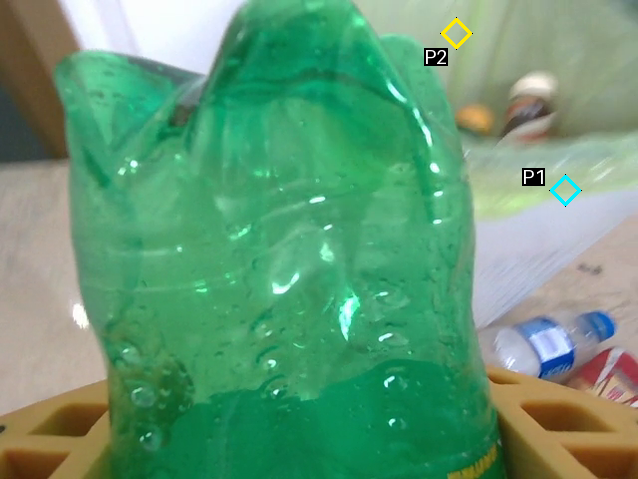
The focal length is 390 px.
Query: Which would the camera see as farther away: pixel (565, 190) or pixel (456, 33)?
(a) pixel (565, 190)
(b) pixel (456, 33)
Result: b
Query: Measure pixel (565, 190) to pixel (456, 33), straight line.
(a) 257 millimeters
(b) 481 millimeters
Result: a
